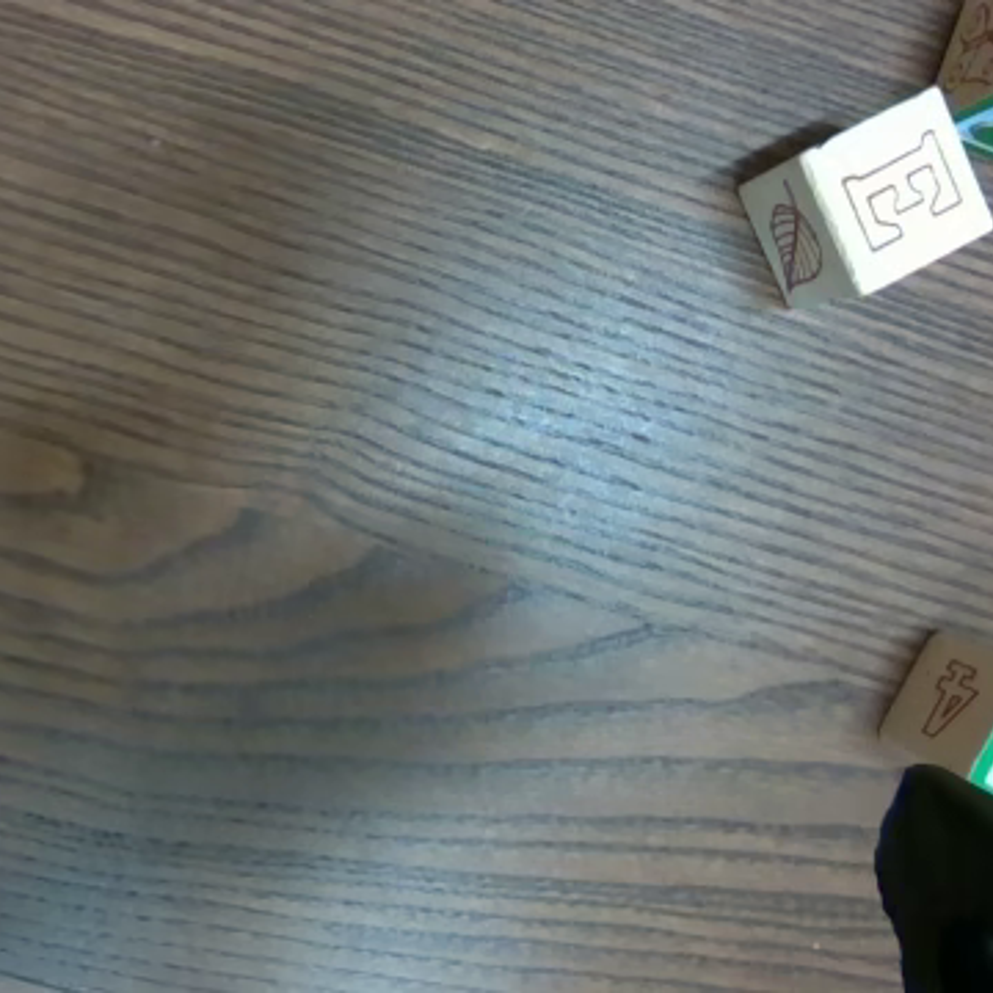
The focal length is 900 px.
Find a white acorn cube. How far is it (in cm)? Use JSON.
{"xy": [867, 208], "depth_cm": 17.2}
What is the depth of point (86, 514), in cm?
19.7
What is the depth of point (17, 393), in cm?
19.4
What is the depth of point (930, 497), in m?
0.210
